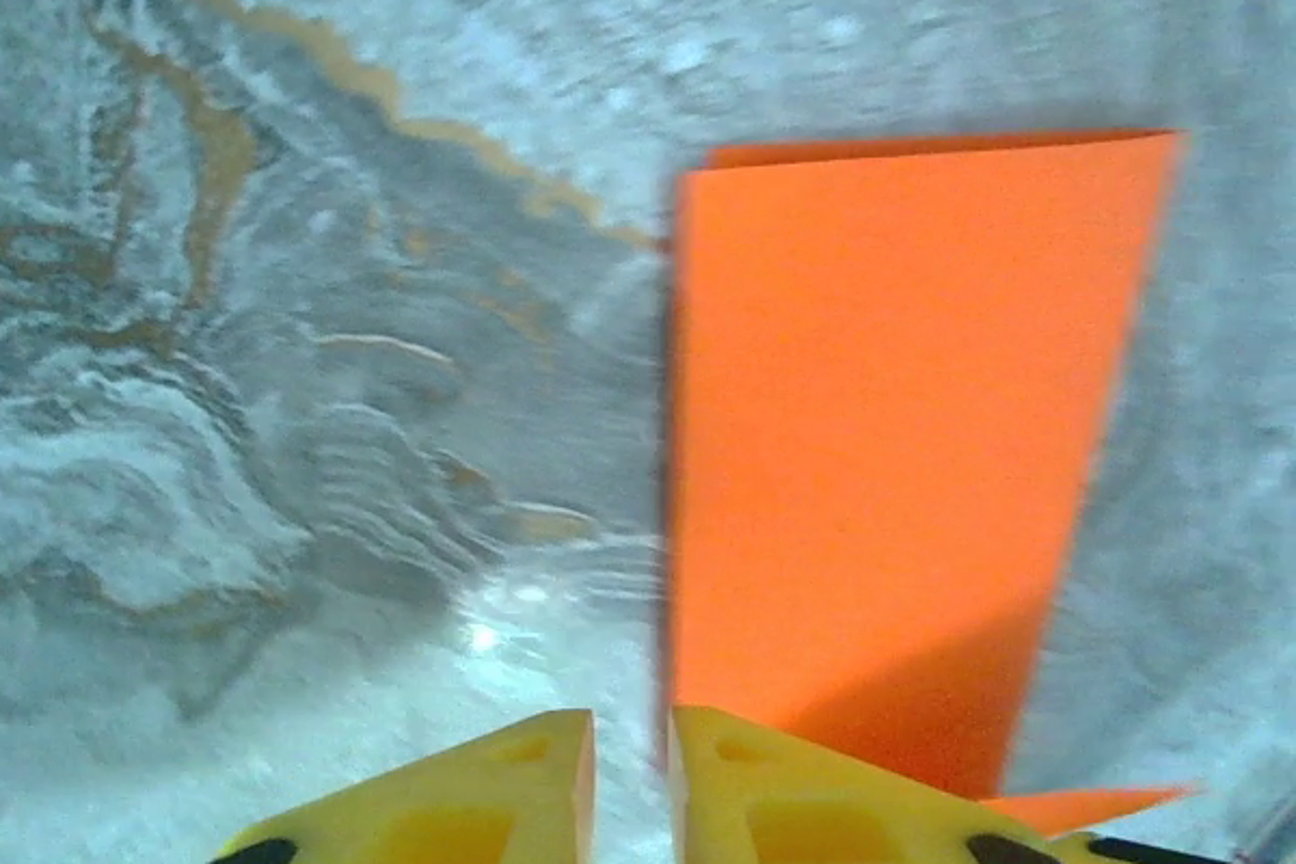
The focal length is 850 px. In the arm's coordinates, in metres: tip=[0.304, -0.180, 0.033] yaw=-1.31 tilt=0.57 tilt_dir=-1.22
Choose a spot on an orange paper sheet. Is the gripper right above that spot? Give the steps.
Orange paper sheet: pixel (903, 314)
Spot straight below the gripper: (537, 650)
Offset right in the picture: about 0.060 m
Offset up in the picture: about 0.036 m
Picture right, in the arm's axes = (cos(yaw), sin(yaw)) = (cos(-1.31), sin(-1.31)) = (0.258, -0.966)
Picture up, in the arm's axes = (-sin(yaw), cos(yaw)) = (0.966, 0.258)
Move = offset right * picture right + offset up * picture up = 0.060 * (0.258, -0.966) + 0.036 * (0.966, 0.258) = (0.050, -0.049) m
Goal = tip + move = (0.304, -0.180) + (0.050, -0.049) = (0.354, -0.229) m
Length of the move = sqrt(0.050^2 + (-0.049)^2) = 0.070 m
Lined up (within 0.02 m)? 0.070 >= 0.02, so no
